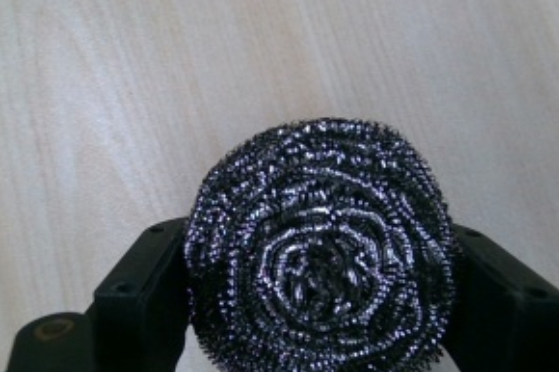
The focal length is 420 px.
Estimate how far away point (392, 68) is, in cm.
11.7
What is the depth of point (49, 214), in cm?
12.1
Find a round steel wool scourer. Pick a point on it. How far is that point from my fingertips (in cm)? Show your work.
Where the fingertips would meet: pixel (300, 240), depth: about 11.2 cm
Round steel wool scourer: pixel (322, 251), depth: about 6.5 cm
Forward = object depth - fingertip depth = 6.5 - 11.2 = -4.7 cm
Right of the fingertips: about 0.0 cm
Down from the fingertips: about -0.1 cm
Distance = sqrt(forward^2 + right^2 + down^2) = sqrt((-4.7)^2 + 0.0^2 + (-0.1)^2) = 4.7 cm
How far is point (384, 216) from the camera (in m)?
0.065
